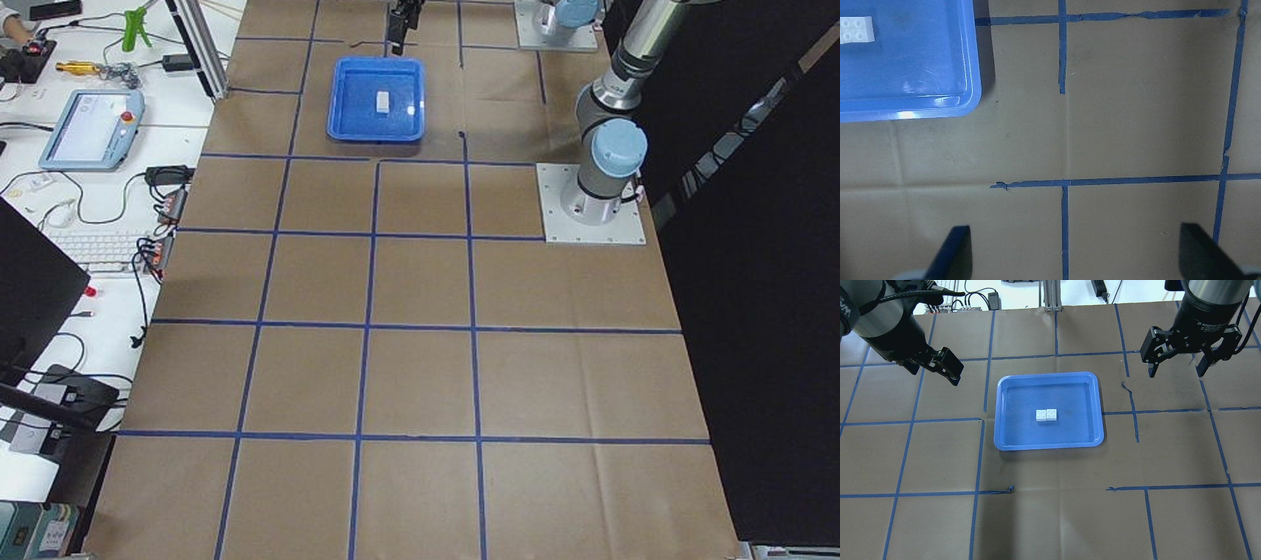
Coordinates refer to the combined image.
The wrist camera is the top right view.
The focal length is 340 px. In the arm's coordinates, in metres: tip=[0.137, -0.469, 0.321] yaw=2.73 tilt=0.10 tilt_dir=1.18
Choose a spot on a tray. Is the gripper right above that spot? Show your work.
Tray: at (922, 57)
Going straight down, the gripper lands at: (1056, 100)
Error right in the image ≈ -0.180 m
Error up in the image ≈ 0.064 m
Image right, in the arm's axes = (cos(yaw), sin(yaw)) = (cos(2.73), sin(2.73)) = (-0.916, 0.400)
Image up, in the arm's axes = (-sin(yaw), cos(yaw)) = (-0.400, -0.916)
Move = error right · image right + error up · image up = -0.180 · (-0.916, 0.400) + 0.064 · (-0.400, -0.916) = (0.139, -0.131) m
Goal = tip + move = (0.137, -0.469) + (0.139, -0.131) = (0.276, -0.600) m
Distance to move = √(0.139² + (-0.131)²) = 0.191 m
Lined up (within 0.02 m)? 0.191 ≥ 0.02, so no
